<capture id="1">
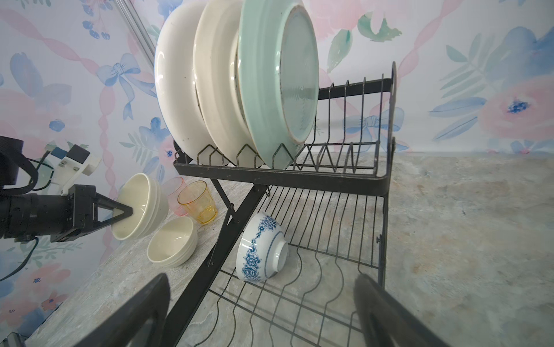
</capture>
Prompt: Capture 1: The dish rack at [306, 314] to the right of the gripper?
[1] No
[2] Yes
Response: 2

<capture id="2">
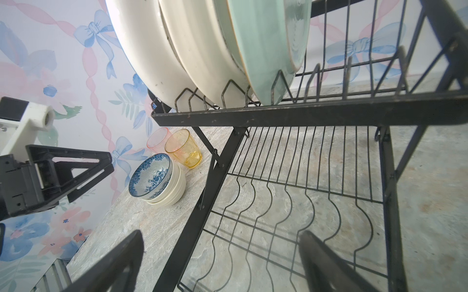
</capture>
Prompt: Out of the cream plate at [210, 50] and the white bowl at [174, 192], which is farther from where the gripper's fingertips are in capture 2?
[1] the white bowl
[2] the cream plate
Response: 1

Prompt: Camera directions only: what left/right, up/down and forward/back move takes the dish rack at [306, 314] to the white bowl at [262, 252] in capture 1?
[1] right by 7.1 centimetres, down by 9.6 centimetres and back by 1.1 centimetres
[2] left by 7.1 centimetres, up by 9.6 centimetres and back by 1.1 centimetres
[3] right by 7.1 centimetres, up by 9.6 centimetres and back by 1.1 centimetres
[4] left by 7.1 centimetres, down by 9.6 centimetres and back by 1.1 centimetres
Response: 2

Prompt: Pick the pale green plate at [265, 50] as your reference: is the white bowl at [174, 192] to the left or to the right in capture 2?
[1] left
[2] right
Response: 1

